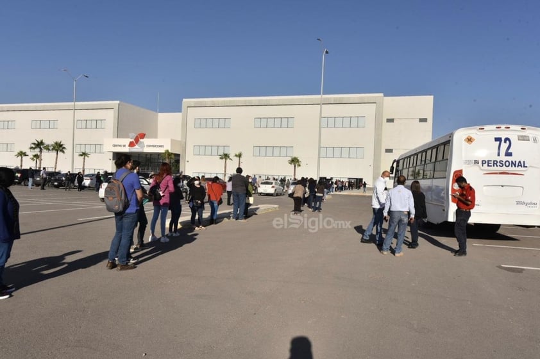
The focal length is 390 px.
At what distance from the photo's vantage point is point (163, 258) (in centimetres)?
771

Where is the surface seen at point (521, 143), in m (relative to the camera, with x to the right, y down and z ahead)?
(6.93, -0.98, 10.73)

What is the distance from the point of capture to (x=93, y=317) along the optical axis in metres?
4.43

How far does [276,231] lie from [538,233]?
9.62m

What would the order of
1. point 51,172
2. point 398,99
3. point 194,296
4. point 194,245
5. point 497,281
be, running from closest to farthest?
1. point 194,296
2. point 497,281
3. point 194,245
4. point 51,172
5. point 398,99

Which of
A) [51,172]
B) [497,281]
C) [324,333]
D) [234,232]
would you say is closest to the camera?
[324,333]

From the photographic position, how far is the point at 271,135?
2534 inches

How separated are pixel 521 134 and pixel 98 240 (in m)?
11.4

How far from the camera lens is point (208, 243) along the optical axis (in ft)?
31.0

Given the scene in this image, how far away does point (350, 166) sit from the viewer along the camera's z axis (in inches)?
2387

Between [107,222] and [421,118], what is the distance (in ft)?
187

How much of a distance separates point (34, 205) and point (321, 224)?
42.6 ft

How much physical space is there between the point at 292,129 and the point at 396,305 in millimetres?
58792

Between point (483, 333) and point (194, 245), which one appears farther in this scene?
point (194, 245)

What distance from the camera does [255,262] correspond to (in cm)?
750

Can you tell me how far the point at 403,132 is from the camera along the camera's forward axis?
60.5 meters

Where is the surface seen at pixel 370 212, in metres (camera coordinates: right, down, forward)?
(5.44, 1.79, 21.14)

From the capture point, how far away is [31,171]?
32094 mm

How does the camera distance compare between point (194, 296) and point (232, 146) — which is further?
point (232, 146)

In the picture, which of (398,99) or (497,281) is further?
(398,99)

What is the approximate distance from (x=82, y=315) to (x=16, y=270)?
2676mm

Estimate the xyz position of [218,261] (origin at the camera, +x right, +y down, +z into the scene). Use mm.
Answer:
(-996, 1578, 7520)

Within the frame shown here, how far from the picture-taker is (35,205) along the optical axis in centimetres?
1767
